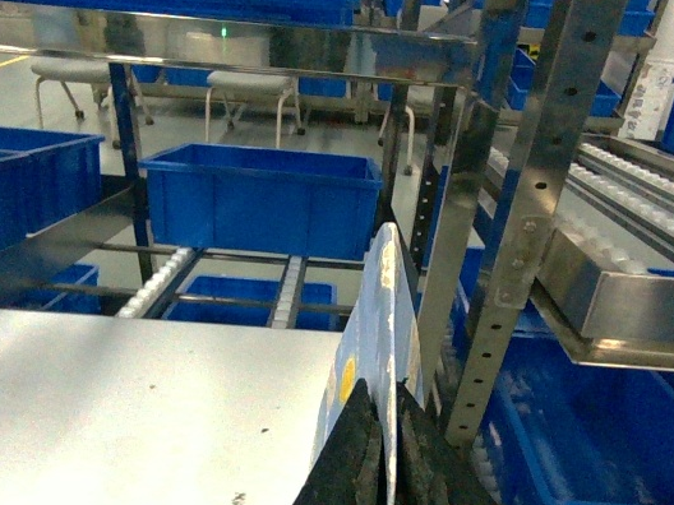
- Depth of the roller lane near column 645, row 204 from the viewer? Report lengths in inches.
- Roughly 31.2 inches.
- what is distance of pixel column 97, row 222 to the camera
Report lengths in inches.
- It's about 44.1 inches away.
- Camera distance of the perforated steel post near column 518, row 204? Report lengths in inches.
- Roughly 22.5 inches.
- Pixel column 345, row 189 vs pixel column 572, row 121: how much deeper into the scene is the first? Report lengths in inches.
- Estimated 19.4 inches.
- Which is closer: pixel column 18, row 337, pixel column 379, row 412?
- Pretty sure it's pixel column 379, row 412.
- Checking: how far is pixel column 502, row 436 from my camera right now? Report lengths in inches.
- 34.7 inches.
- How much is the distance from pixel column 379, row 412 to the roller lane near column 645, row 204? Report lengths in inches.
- Estimated: 33.7 inches.
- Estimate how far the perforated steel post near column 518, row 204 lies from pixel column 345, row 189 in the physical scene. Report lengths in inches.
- About 19.1 inches apart.
